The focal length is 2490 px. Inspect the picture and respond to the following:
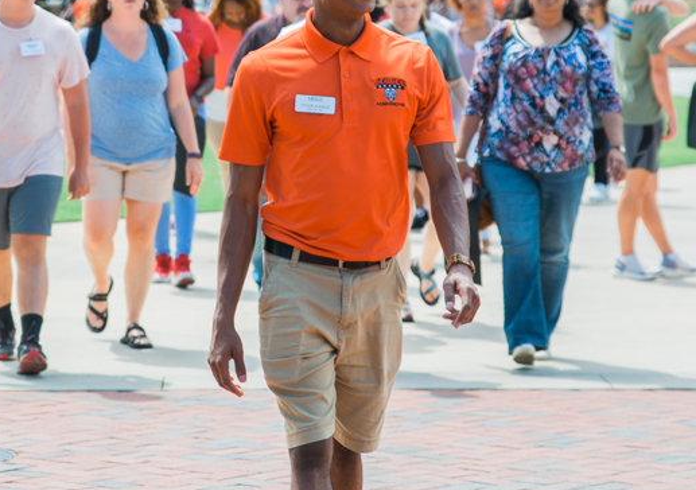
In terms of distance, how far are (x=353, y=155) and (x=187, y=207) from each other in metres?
10.2

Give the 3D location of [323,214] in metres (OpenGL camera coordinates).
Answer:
(-0.06, 0.08, -6.21)

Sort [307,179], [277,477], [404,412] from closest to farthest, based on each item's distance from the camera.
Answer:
1. [307,179]
2. [277,477]
3. [404,412]

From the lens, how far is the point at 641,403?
434 inches

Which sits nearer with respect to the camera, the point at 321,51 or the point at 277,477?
the point at 321,51

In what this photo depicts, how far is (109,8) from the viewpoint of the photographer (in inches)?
511

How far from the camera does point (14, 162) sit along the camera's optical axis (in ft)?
38.8

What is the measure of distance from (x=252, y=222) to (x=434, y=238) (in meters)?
8.52

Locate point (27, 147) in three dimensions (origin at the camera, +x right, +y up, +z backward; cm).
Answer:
(-153, 46, -1185)

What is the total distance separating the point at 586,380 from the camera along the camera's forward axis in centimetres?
1179

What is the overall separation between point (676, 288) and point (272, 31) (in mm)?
3548

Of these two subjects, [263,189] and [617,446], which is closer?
[263,189]

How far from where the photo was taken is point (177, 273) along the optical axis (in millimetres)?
16115

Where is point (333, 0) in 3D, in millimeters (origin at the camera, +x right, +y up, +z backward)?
(-37, 606, -6180)

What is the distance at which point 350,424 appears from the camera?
6538 millimetres

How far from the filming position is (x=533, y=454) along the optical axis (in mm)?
9535

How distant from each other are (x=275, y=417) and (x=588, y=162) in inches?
101

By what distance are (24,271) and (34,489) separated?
140 inches

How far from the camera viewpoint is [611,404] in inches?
433

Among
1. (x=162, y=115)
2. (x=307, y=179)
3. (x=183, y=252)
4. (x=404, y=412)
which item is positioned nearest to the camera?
(x=307, y=179)

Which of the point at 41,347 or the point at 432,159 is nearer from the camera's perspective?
the point at 432,159

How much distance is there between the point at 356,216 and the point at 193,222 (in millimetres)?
9972

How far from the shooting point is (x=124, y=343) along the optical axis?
514 inches
